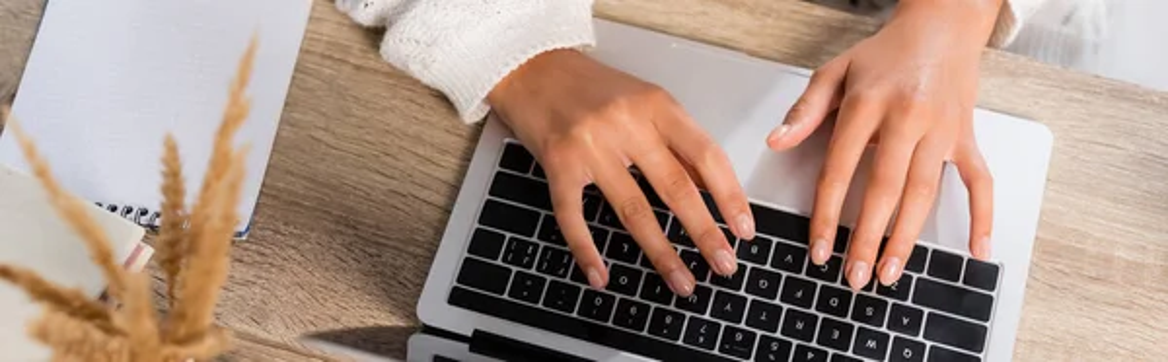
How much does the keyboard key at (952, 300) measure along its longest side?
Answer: It comes to about 4.1 centimeters.
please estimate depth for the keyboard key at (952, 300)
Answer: Close to 97.4 centimeters.
